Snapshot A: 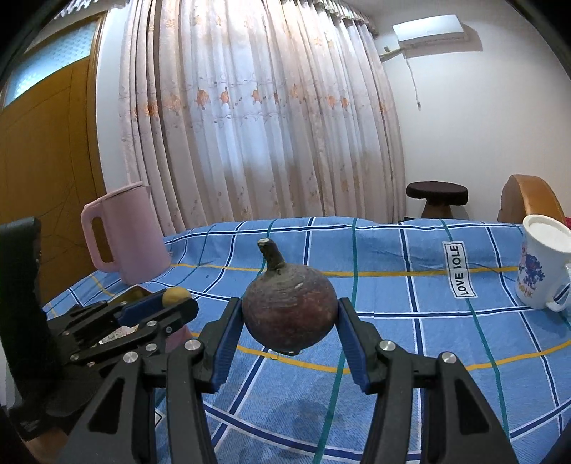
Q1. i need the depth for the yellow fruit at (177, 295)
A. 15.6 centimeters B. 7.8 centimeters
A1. A. 15.6 centimeters

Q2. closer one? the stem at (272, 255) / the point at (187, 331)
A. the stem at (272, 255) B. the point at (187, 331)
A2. A. the stem at (272, 255)

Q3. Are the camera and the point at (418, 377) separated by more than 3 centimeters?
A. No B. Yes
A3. B. Yes

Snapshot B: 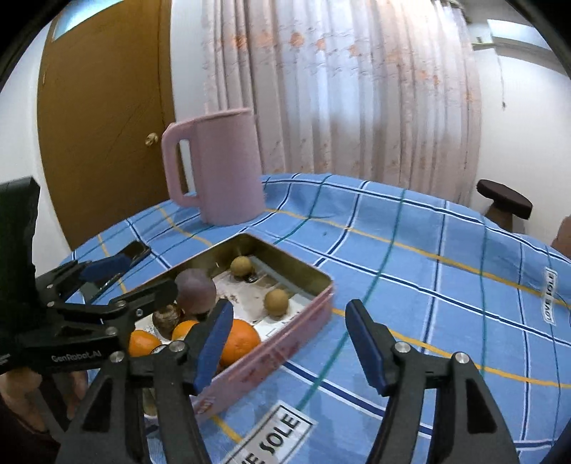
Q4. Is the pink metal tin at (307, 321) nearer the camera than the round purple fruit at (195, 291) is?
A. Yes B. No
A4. A. Yes

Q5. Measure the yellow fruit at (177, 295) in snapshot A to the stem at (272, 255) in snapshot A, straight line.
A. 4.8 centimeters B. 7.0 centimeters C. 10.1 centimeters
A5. C. 10.1 centimeters

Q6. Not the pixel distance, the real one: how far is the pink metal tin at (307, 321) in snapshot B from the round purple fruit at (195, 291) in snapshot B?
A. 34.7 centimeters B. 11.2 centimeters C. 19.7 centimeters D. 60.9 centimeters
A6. B. 11.2 centimeters

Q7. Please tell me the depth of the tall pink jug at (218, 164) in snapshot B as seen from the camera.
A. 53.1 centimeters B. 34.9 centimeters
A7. B. 34.9 centimeters

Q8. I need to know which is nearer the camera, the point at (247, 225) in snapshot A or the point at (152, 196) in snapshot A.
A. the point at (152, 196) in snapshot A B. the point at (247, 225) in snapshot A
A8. B. the point at (247, 225) in snapshot A

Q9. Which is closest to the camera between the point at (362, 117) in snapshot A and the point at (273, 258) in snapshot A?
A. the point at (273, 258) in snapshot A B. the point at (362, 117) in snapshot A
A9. A. the point at (273, 258) in snapshot A

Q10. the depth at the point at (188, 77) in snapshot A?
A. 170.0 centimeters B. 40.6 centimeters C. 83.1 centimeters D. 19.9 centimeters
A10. C. 83.1 centimeters

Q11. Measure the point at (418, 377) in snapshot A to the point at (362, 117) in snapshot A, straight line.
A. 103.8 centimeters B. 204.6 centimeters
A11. B. 204.6 centimeters

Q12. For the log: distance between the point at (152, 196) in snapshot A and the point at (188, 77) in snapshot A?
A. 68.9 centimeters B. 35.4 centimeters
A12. A. 68.9 centimeters

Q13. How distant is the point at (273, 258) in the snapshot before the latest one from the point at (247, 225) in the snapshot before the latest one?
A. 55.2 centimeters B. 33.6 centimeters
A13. B. 33.6 centimeters

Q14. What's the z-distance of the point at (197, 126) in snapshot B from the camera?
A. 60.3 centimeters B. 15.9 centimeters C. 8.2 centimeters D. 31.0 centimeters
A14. D. 31.0 centimeters

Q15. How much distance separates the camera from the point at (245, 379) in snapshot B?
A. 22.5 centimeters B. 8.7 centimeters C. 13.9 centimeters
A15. C. 13.9 centimeters

